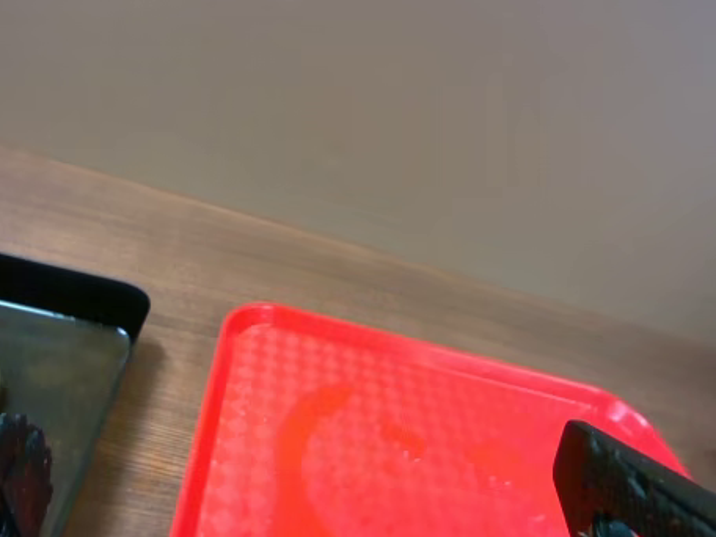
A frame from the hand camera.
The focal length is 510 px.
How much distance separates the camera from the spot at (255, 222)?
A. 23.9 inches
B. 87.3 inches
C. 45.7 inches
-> A
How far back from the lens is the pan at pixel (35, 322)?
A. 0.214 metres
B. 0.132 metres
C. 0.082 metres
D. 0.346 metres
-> D
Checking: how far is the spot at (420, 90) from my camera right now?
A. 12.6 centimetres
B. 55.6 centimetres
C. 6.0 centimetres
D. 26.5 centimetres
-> B
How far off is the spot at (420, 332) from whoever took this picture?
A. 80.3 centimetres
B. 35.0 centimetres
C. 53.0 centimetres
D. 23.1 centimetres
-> C
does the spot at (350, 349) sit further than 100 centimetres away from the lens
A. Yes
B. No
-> B
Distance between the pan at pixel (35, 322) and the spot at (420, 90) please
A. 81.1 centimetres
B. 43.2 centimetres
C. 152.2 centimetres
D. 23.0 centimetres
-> B
